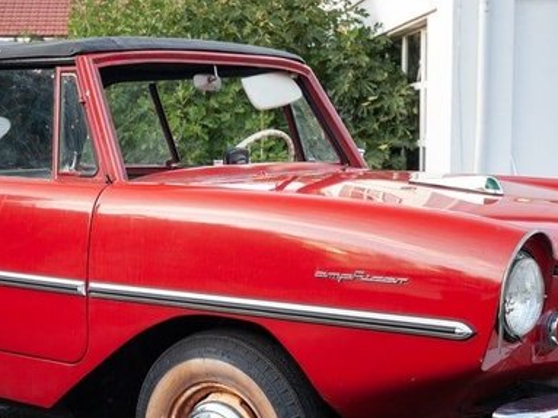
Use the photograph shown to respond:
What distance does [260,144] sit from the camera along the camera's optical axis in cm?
481

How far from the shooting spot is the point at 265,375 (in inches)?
131

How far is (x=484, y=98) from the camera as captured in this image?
1067 cm

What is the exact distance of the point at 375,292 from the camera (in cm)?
312

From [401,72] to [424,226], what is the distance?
32.0ft

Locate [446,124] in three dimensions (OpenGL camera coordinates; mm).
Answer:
(1489, 750, -10835)

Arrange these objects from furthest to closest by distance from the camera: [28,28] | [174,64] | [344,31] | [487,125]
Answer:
[28,28] → [344,31] → [487,125] → [174,64]

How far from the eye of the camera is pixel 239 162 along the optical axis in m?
4.57

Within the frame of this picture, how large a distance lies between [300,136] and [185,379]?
1.61 meters

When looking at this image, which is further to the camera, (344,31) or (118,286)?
(344,31)

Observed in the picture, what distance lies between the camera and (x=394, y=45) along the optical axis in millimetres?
13256

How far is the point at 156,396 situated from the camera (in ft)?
11.8

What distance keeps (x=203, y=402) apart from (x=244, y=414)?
15 centimetres

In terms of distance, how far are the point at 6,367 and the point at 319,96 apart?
1.76 meters

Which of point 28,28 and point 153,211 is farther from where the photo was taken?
point 28,28

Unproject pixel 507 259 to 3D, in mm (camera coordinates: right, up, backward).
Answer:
(564, -128, -2994)

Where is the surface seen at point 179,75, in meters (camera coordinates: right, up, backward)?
(-0.37, 0.50, -4.47)

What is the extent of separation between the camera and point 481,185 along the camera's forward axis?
4.03 meters

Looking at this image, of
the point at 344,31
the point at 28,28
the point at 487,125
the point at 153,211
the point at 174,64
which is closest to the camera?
the point at 153,211

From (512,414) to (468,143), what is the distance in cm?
779

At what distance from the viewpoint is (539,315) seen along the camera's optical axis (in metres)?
3.15

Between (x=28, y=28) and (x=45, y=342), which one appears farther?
(x=28, y=28)

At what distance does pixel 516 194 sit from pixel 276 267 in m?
1.05
